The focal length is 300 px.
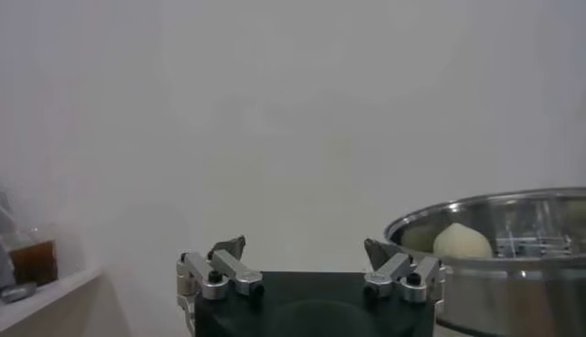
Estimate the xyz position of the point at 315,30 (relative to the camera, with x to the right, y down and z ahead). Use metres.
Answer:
(0.049, -0.322, 0.697)

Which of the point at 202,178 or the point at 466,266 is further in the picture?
the point at 202,178

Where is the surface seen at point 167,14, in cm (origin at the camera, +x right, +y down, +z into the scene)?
(-29.7, -36.2, 69.7)

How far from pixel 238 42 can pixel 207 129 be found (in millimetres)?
215

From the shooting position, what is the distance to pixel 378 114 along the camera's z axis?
2.305 ft

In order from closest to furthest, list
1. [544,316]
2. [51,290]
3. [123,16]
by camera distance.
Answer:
[544,316]
[51,290]
[123,16]

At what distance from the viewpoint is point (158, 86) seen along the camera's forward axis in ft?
2.31

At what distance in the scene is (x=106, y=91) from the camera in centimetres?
70.4

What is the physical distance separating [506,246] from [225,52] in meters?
0.67

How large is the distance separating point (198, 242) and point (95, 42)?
52.8cm

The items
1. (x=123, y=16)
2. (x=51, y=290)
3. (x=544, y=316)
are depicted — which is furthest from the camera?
(x=123, y=16)

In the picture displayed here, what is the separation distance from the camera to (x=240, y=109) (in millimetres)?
703

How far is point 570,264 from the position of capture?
0.23 metres

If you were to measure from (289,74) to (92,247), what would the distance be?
0.62 meters

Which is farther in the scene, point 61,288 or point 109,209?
point 109,209

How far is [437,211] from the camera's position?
1.630ft

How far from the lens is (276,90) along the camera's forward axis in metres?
0.70

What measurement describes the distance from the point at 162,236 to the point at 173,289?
131 mm

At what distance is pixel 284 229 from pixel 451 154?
432 millimetres

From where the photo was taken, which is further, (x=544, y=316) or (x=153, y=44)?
(x=153, y=44)

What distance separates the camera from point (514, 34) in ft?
2.32

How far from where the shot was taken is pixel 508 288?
25.2 centimetres

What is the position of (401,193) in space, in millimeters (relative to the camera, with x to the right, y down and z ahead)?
(252, 57, 709)
